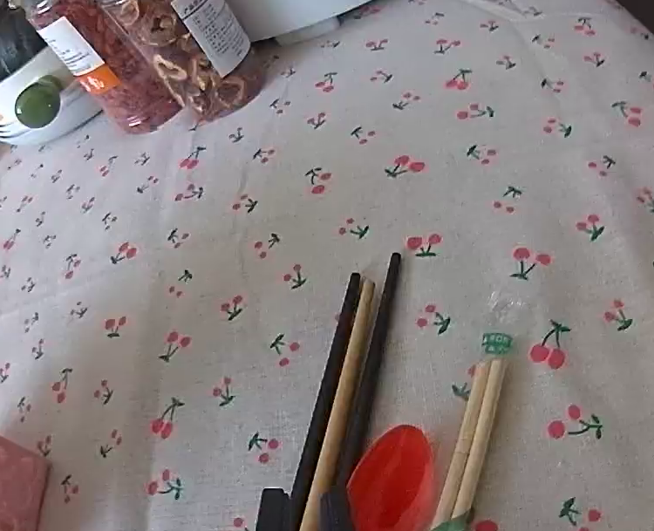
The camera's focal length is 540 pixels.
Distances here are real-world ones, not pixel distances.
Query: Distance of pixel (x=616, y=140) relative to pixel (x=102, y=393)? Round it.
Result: 10 in
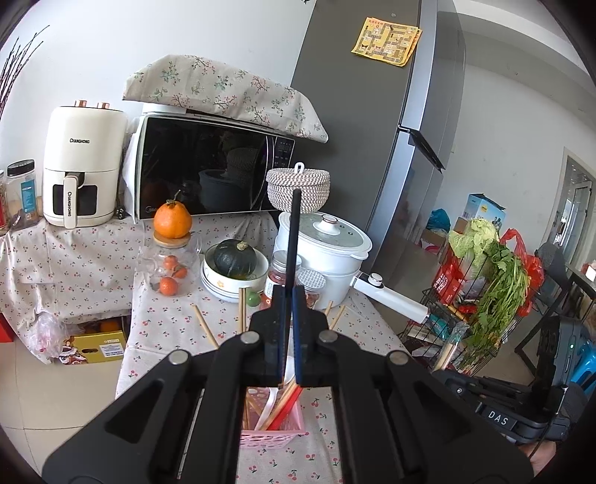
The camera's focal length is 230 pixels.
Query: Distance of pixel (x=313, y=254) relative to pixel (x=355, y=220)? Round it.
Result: 14 in
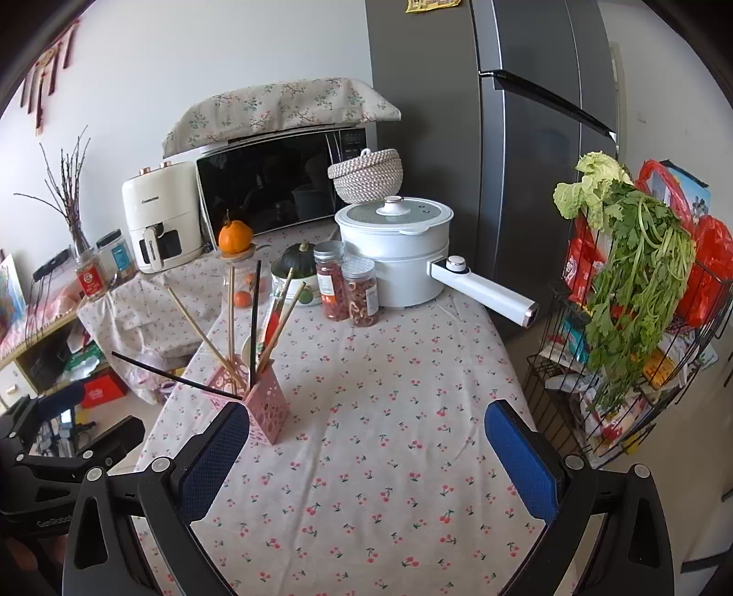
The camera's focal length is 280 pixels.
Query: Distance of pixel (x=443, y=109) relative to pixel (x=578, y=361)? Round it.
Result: 27 in
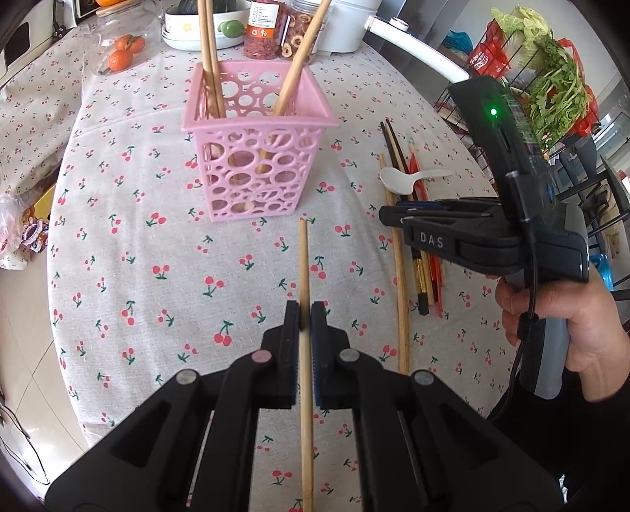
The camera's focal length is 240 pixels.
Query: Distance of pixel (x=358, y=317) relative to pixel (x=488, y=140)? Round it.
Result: 6 in
